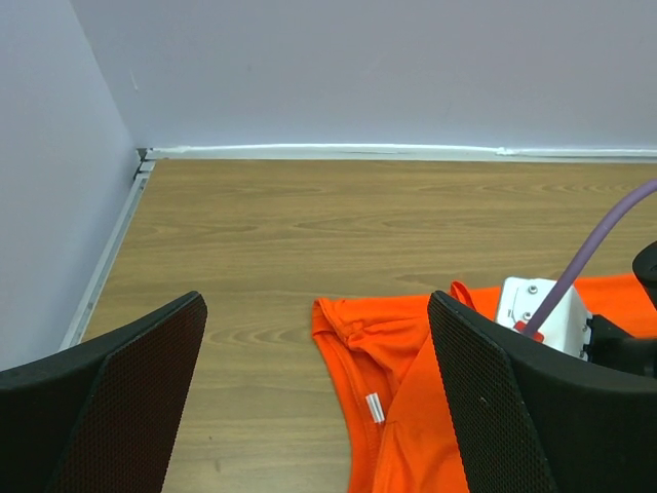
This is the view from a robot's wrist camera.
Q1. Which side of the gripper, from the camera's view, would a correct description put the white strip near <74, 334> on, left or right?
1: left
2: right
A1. 1

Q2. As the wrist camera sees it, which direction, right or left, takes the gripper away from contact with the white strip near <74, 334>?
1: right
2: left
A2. 1

